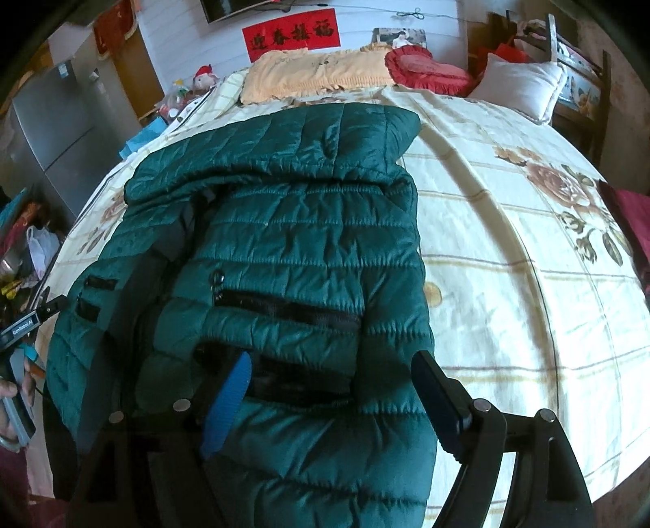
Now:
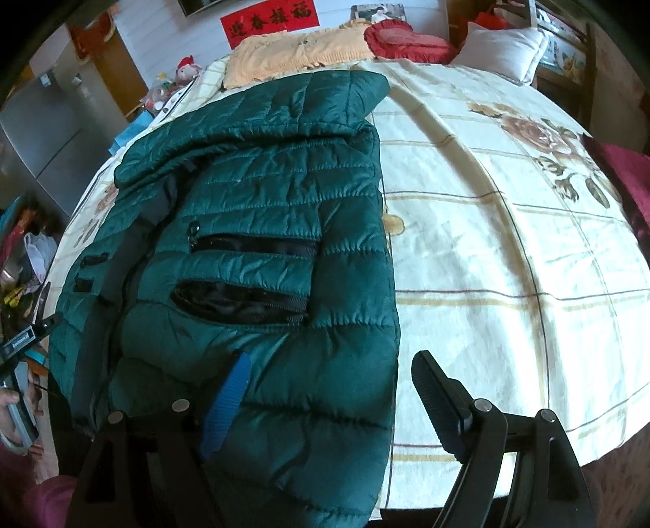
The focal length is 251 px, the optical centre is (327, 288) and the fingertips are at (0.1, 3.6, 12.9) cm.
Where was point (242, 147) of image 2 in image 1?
[268, 181]
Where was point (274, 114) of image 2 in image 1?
[306, 150]
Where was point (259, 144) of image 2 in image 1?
[287, 181]
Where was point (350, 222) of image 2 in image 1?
[397, 299]
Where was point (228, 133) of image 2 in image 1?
[254, 165]
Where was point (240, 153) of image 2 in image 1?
[266, 188]
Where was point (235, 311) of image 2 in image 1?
[271, 384]
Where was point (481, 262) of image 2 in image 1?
[510, 338]
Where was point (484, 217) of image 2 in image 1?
[514, 287]
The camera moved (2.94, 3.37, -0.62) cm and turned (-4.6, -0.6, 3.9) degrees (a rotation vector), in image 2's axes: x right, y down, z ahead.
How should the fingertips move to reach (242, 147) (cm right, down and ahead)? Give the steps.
In image 1: (268, 181)
Lens distortion: too large to triangulate
Depth by eye ≈ 24.7 cm
Right of the camera ≈ -9.9 cm
Down from the camera ≈ -16.5 cm
Offset = (right, down, depth) - fingertips = (-9.9, -16.5, 24.7) - (0.1, 3.6, 12.9) = (-10.0, -20.1, 11.8) cm
Would the fingertips close on that exact spot? no
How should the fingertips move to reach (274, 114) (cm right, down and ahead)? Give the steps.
In image 1: (306, 150)
Lens distortion: too large to triangulate
Depth by eye ≈ 22.3 cm
Right of the camera ≈ -5.9 cm
Down from the camera ≈ -19.1 cm
Offset = (right, down, depth) - fingertips = (-5.9, -19.1, 22.3) - (0.1, 3.6, 12.9) = (-6.0, -22.7, 9.4) cm
Would the fingertips close on that exact spot? no
